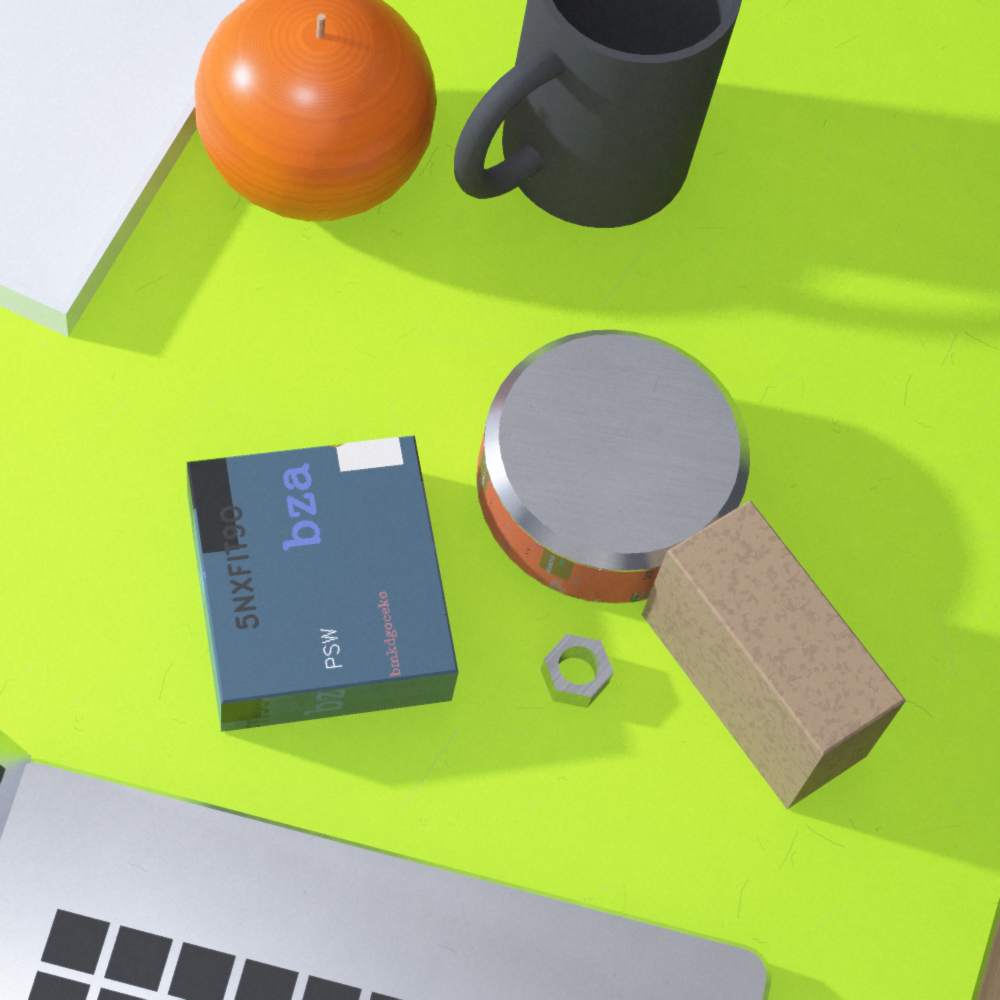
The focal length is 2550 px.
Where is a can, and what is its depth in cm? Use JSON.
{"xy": [608, 461], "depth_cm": 80.0}
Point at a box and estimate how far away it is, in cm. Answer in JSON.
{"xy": [770, 654], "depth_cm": 75.9}
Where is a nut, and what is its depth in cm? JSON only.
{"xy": [583, 652], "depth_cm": 80.3}
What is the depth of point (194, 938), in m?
0.746
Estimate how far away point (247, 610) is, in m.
0.775
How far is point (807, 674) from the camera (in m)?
0.757
